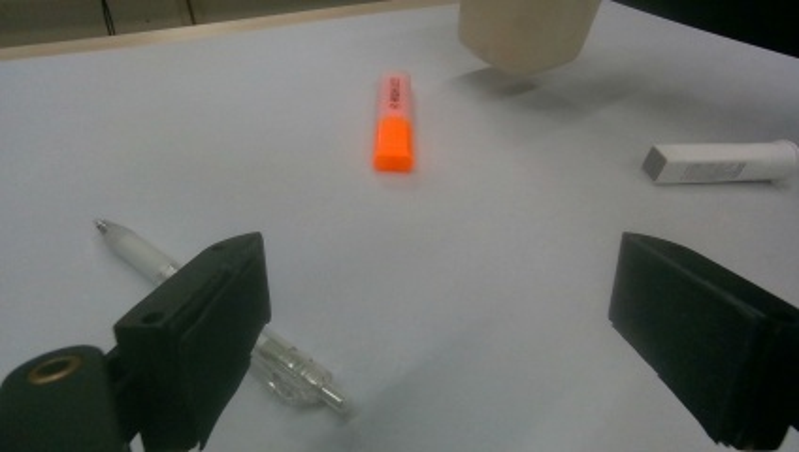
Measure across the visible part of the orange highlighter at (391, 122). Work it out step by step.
True size ≈ 2.2 cm
Endpoints: (377, 122), (411, 122)
Size in pixels = 411 − 377 = 34 px
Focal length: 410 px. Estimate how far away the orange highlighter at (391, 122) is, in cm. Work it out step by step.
Depth = focal length × true size / size in pixels = 410 × 2.2 / 34 = 26.5 cm
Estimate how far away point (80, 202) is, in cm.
20.9
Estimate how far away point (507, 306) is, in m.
0.18
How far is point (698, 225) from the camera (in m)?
0.23
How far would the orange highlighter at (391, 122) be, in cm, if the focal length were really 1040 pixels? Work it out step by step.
Depth = focal length × true size / size in pixels = 1040 × 2.2 / 34 = 67.3 cm
